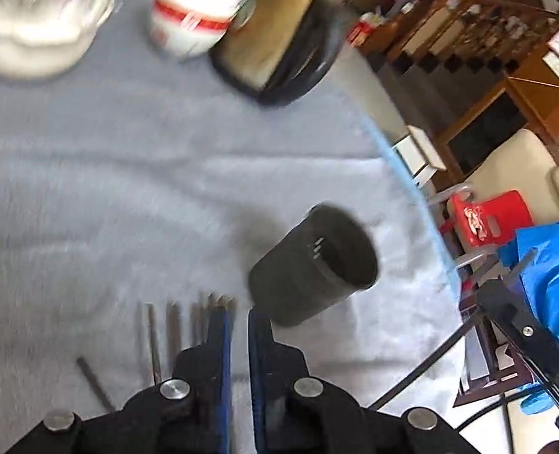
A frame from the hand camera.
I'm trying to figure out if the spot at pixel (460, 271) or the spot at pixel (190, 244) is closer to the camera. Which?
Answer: the spot at pixel (190, 244)
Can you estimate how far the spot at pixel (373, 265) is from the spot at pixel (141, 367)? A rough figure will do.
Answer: about 211 mm
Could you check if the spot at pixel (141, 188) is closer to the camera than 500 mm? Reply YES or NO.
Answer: YES
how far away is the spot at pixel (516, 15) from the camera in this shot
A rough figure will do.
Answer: about 2665 mm
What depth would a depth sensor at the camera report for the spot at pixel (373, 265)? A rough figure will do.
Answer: about 318 mm
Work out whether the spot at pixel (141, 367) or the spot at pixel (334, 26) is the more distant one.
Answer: the spot at pixel (334, 26)
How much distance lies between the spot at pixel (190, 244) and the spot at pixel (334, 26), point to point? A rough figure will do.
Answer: about 326 mm
